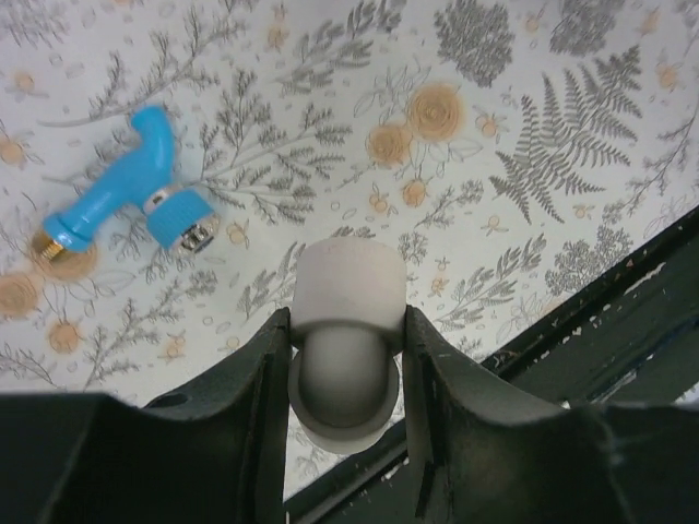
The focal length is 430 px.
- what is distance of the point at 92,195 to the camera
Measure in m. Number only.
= 0.247
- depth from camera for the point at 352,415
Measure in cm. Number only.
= 11.3
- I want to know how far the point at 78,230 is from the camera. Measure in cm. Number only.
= 24.8
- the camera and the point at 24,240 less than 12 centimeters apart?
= No
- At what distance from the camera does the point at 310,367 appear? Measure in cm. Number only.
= 11.9
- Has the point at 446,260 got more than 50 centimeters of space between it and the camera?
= No
